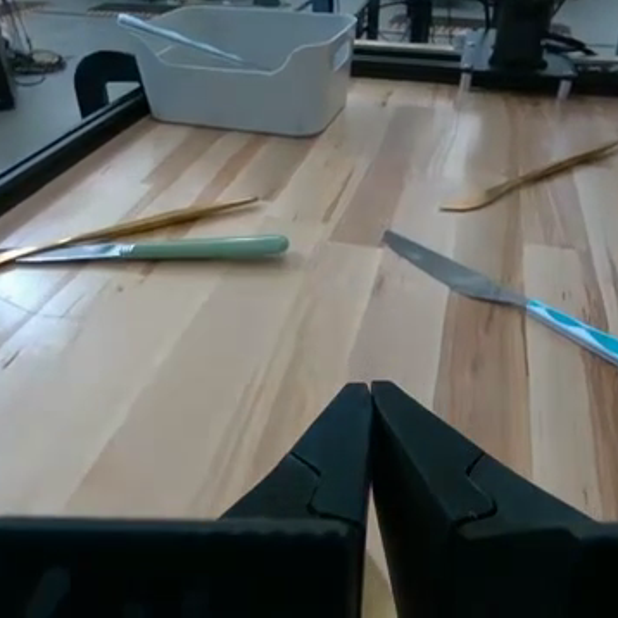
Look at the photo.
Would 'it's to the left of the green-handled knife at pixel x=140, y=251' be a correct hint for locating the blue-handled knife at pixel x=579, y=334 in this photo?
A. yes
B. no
B. no
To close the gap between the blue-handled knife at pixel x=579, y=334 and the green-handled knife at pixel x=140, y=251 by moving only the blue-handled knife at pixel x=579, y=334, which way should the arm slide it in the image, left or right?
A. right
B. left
B. left
